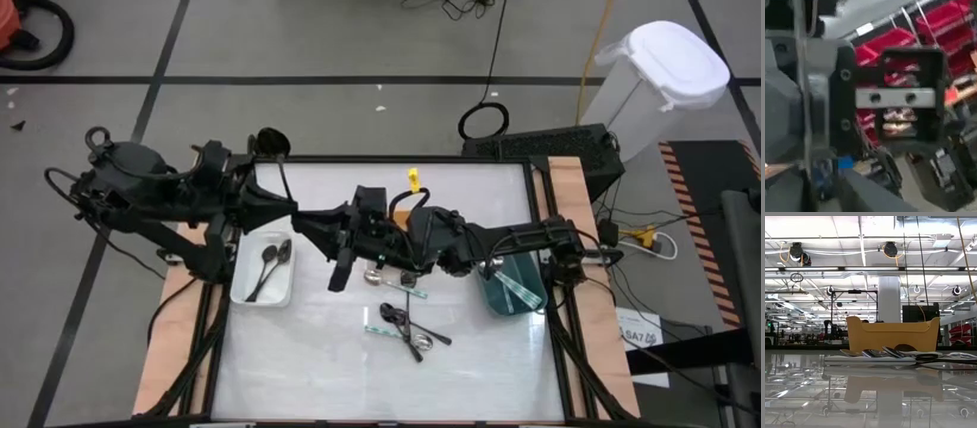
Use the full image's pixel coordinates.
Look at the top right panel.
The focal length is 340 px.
Tell me the distance between the surface at (961, 109) and the surface at (952, 47).
147 cm.
Taking 350 cm as the threshold, is the surface at (949, 44) beyond it from the camera? (Y/N)
Y.
The surface at (788, 189) is how far from the camera?
8 cm.
Checking: how far is the surface at (962, 133) from my camera right now?
289 cm.
Can you tell me which is farther away, the surface at (961, 109) or the surface at (875, 17)?
The surface at (875, 17).
